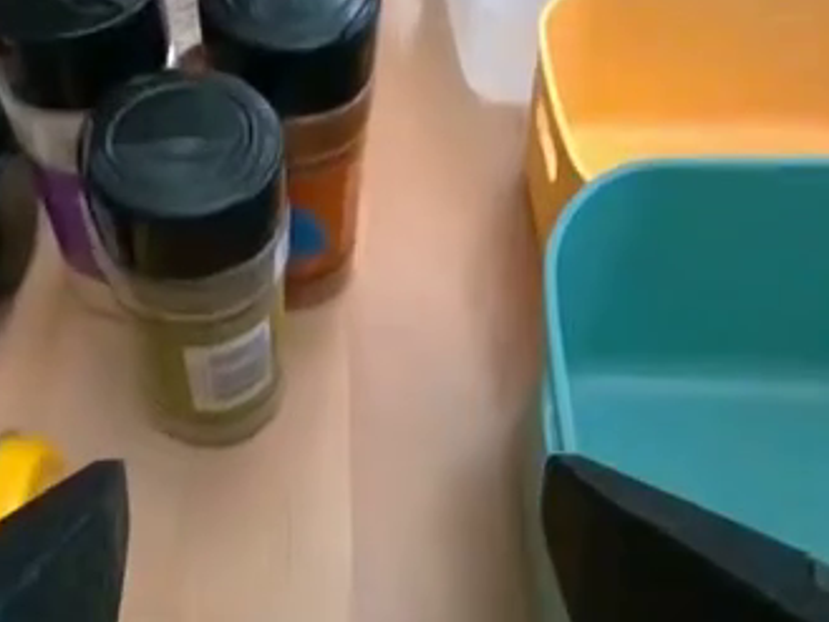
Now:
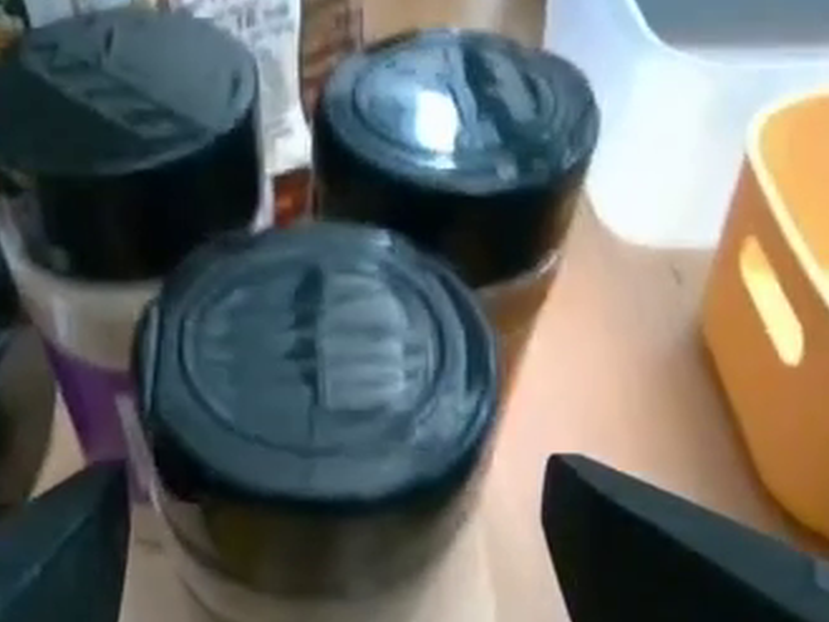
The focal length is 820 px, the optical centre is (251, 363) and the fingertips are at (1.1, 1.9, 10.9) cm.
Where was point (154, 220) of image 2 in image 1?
[92, 68]
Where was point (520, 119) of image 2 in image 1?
[332, 0]
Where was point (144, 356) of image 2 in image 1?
[86, 149]
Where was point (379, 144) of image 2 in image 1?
[237, 18]
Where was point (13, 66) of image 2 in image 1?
out of view
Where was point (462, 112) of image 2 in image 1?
out of view
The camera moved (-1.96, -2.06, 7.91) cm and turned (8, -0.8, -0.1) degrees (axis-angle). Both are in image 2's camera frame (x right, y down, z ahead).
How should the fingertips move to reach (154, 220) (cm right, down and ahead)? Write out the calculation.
Same point in image 1: (92, 68)
Lens distortion: small
With the camera's turn undone = (92, 68) rotated by (-8, 0.8, 0.1) degrees = (110, 192)
Disparity in x = 110 - 154 = -44 px
Pixels from centre = 110 - 251 = -141 px
Depth = (focal length * move right - pixels from centre * move ahead) / disparity = (820 * (-1.96) - (-141) * 7.91) / (-44) = (-1607.2 - (-1115.31)) / (-44) = -491.89 / (-44) = 11.2 cm
Right of the camera = (x - centre x) * depth / focal length = (154 - 251) * 11.2 / 820 = -1.3 cm
Down from the camera = (y - centre y) * depth / focal length = (220 - 363) * 11.2 / 820 = -2.0 cm
Offset = (right, down, depth) - fingertips = (-1.3, -2.0, 11.2) - (1.1, 1.9, 10.9) = (-2.4, -3.9, 0.3) cm
Would the fingertips close on that exact spot? no
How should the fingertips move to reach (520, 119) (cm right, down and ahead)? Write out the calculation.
Same point in image 1: (332, 0)
Lens distortion: small
With the camera's turn undone = (332, 0) rotated by (-8, 0.8, 0.1) degrees = (340, 129)
Disparity in x = 340 - 520 = -180 px
Pixels from centre = 340 - 251 = 89 px
Depth = (focal length * move right - pixels from centre * move ahead) / disparity = (820 * (-1.96) - 89 * 7.91) / (-180) = (-1607.2 - 703.99) / (-180) = -2311.19 / (-180) = 12.8 cm
Right of the camera = (x - centre x) * depth / focal length = (520 - 251) * 12.8 / 820 = 4.2 cm
Down from the camera = (y - centre y) * depth / focal length = (119 - 363) * 12.8 / 820 = -3.8 cm
Offset = (right, down, depth) - fingertips = (4.2, -3.8, 12.8) - (1.1, 1.9, 10.9) = (3.1, -5.7, 1.9) cm
Would the fingertips close on that exact spot? no
